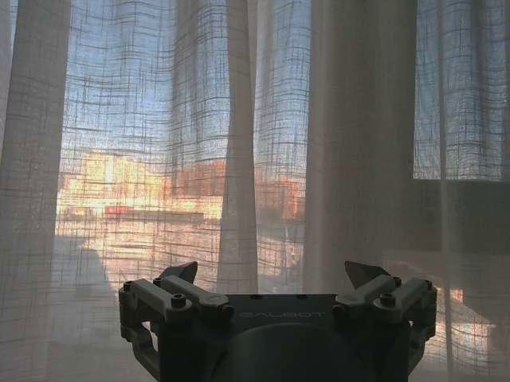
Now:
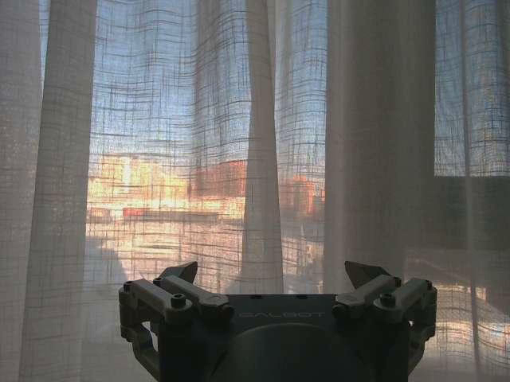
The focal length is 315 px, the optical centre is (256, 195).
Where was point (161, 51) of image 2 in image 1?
[138, 44]
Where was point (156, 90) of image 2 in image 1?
[132, 84]
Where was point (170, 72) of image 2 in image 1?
[147, 66]
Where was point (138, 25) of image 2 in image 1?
[114, 17]
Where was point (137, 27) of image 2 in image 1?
[113, 19]
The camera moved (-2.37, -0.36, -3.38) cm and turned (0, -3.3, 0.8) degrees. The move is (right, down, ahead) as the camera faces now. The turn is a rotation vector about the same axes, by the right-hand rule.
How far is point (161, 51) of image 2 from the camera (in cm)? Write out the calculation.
Match in image 1: (138, 44)
Lens distortion: small
Corrected for the turn = (138, 44) rotated by (0, 3.3, -0.8) degrees = (156, 48)
Parallax in x = 156 - 161 = -5 px, too small to triangulate
Depth by eye: about 235.7 cm
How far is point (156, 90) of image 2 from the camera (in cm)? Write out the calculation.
Match in image 1: (132, 84)
Lens distortion: small
Corrected for the turn = (132, 84) rotated by (0, 3.3, -0.8) degrees = (151, 88)
Parallax in x = 151 - 156 = -5 px, too small to triangulate
Depth by eye: about 234.0 cm
